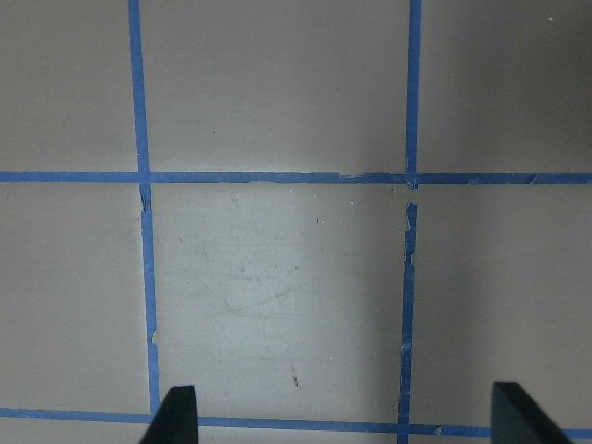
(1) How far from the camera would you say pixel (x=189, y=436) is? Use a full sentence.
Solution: The scene depth at pixel (x=189, y=436) is 13.8 centimeters.
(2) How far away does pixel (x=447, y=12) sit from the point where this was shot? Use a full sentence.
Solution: Looking through the camera, pixel (x=447, y=12) is about 39.6 centimeters away.
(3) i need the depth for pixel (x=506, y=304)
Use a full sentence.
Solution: Pixel (x=506, y=304) lies at roughly 43.4 centimeters from the camera.
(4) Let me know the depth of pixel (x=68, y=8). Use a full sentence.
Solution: Pixel (x=68, y=8) lies at roughly 42.0 centimeters from the camera.
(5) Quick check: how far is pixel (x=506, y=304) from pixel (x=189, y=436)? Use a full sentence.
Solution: Going straight from pixel (x=506, y=304) to pixel (x=189, y=436) covers 37.0 centimeters.
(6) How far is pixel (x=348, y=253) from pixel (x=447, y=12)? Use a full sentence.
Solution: The 3D distance between pixel (x=348, y=253) and pixel (x=447, y=12) comes to 22.1 centimeters.
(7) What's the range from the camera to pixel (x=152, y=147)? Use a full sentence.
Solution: The estimated depth of pixel (x=152, y=147) from the camera is 43.6 centimeters.
